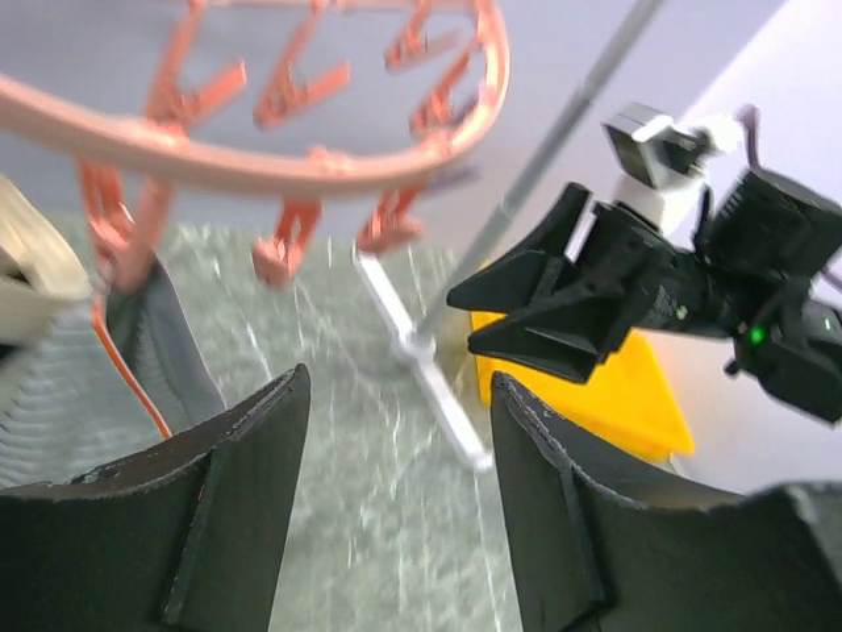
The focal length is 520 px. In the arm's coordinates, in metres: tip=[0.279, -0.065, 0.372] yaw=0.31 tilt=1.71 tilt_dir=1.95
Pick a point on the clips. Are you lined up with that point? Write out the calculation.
Clips: at (283, 250)
Where the gripper would land if lowered vertically: below the picture
Gap right in the picture ≈ -0.041 m
Gap up in the picture ≈ 0.084 m
Picture right, in the arm's axes = (cos(yaw), sin(yaw)) = (cos(0.31), sin(0.31)) = (0.952, 0.305)
Picture up, in the arm's axes = (-sin(yaw), cos(yaw)) = (-0.305, 0.952)
Move = gap right × picture right + gap up × picture up = -0.041 × (0.952, 0.305) + 0.084 × (-0.305, 0.952) = (-0.065, 0.067) m
Target = tip + move = (0.279, -0.065) + (-0.065, 0.067) = (0.214, 0.002) m
Distance to move = √((-0.065)² + 0.067²) = 0.093 m
Lined up (within 0.02 m)? 0.093 ≥ 0.02, so no
